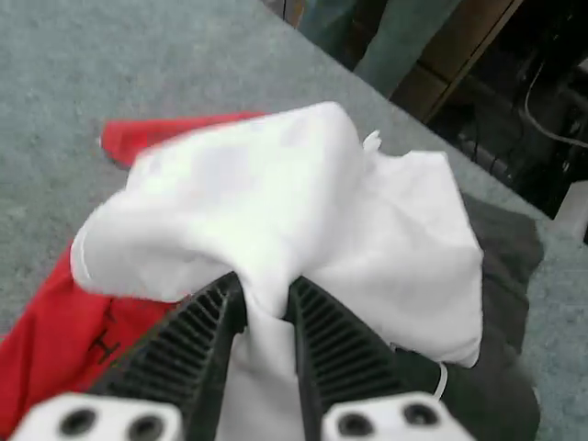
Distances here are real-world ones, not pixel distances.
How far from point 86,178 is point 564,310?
1.352ft

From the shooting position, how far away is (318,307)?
0.11 m

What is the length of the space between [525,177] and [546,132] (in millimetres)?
185

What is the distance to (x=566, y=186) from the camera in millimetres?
1161

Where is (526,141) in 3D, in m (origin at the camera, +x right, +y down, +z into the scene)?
(0.781, -0.244, 1.375)

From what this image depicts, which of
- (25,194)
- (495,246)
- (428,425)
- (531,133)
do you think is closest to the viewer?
(428,425)

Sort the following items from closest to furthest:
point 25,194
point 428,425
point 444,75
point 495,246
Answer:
point 428,425 < point 25,194 < point 495,246 < point 444,75

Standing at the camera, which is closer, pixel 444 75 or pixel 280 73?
pixel 280 73

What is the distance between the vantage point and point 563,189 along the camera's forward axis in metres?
1.16

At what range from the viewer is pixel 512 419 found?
0.31 metres

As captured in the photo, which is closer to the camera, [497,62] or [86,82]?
[86,82]

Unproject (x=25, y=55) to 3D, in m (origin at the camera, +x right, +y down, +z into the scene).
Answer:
(-0.235, -0.142, 0.371)

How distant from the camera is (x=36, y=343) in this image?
28.2cm

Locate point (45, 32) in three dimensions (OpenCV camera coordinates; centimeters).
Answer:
(-22.3, -16.8, 38.3)

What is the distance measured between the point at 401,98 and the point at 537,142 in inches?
19.69

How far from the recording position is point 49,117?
1.154ft

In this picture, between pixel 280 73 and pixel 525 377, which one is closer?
pixel 525 377

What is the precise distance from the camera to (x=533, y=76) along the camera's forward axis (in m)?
1.47

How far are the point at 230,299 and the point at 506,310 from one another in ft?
1.01

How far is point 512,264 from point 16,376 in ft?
1.26

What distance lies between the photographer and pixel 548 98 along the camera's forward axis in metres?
1.44

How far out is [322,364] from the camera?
0.298 ft

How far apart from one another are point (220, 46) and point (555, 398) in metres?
0.42
